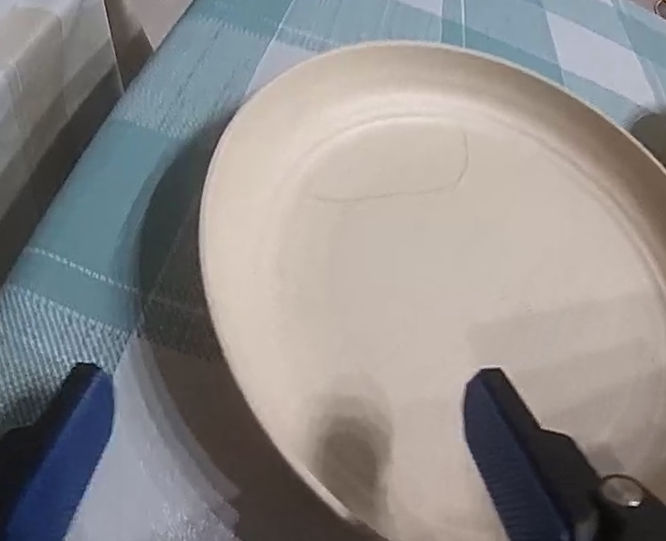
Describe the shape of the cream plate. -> It is rounded, with a flat base and a raised rim.
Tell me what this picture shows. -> An empty cream plate sits on a teal and white checked surface, with the dark and blue fingers of a gripper at the bottom of the view.
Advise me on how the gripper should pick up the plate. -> Close the jaws gently on either side of the raised rim and keep it level while lifting.
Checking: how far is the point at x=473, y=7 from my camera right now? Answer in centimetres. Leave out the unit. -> 35.2
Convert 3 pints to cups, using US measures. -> 6 cups
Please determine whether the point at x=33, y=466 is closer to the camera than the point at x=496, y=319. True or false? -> true
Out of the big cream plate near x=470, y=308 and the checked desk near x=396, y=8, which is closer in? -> big cream plate
